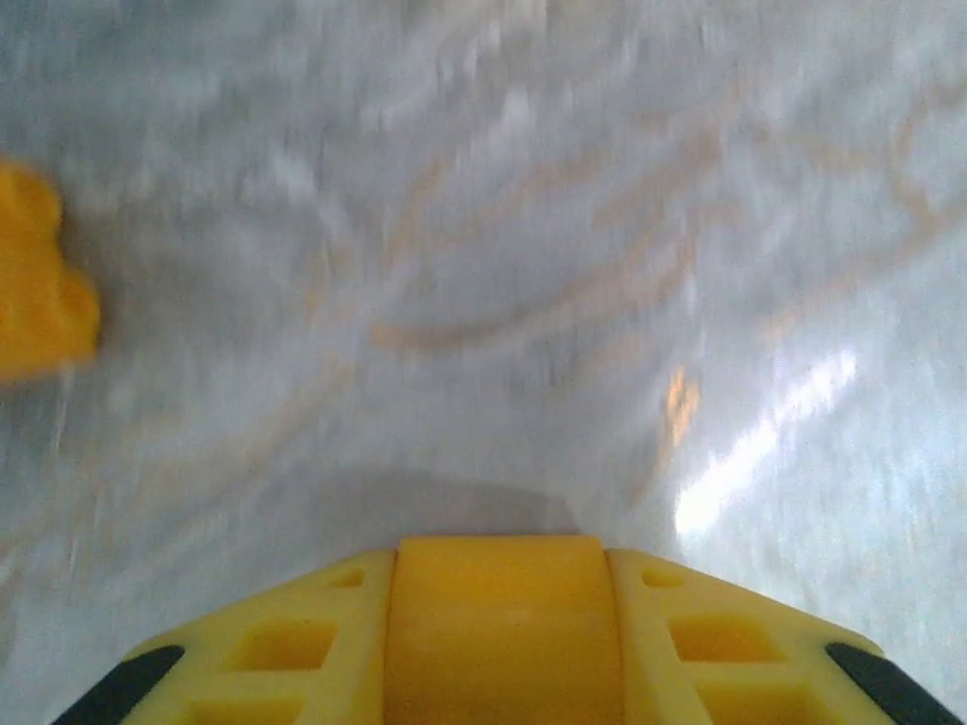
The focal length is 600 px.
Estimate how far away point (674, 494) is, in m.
0.098
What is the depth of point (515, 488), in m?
0.098
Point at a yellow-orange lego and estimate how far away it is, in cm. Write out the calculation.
Position in the image: (49, 302)
Edge pixels: (49, 185), (49, 372)
Size in the image = 372 − 185 = 187 px
Real size ≈ 2.8 cm
Distance from the camera = focal length × real size ÷ size in the image = 600 × 2.8 ÷ 187 = 9.0 cm
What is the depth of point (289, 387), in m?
0.096
